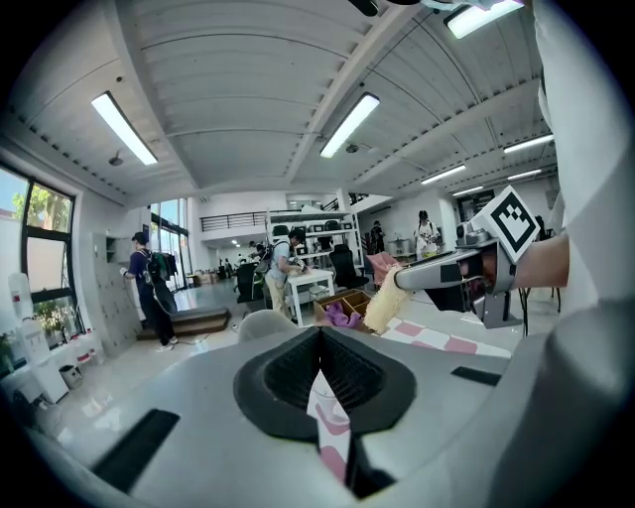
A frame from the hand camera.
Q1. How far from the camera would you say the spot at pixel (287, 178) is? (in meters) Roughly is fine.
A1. 3.12 m.

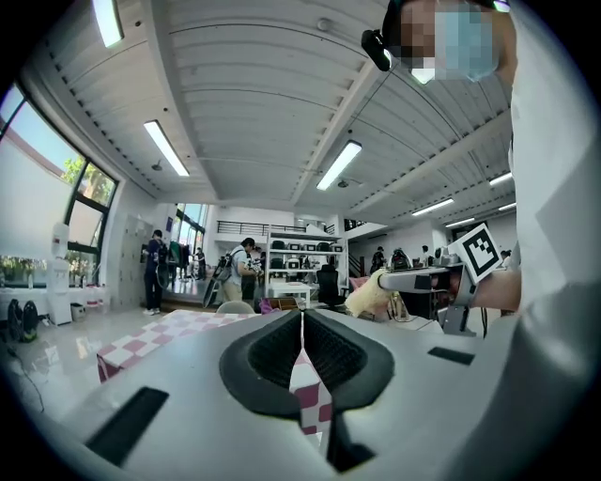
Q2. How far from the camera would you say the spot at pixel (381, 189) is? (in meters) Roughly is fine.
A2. 2.94 m.

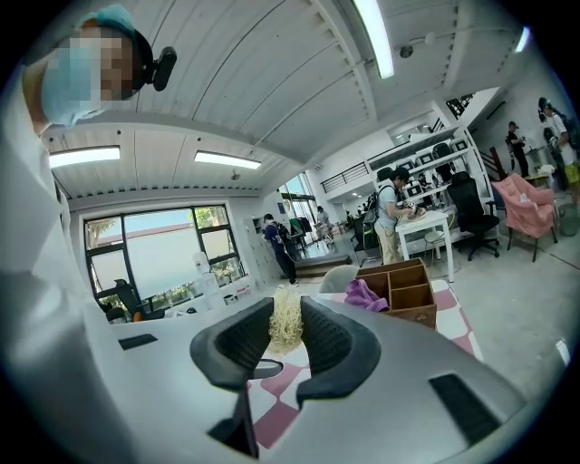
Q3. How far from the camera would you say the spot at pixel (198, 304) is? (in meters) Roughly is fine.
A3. 2.37 m.

